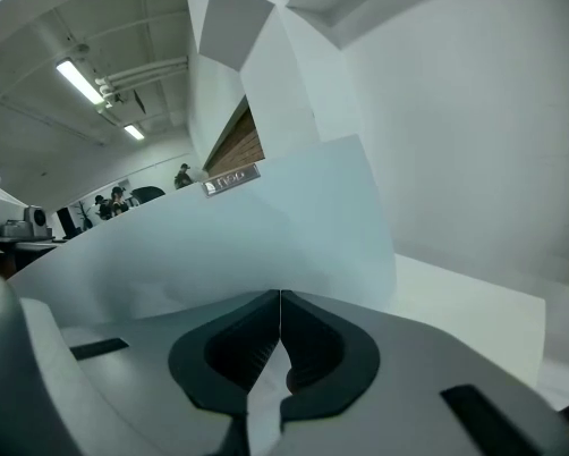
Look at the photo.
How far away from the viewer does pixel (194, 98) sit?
1.86m
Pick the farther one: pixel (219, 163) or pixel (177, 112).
pixel (177, 112)
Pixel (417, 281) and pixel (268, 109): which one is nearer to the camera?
pixel (417, 281)
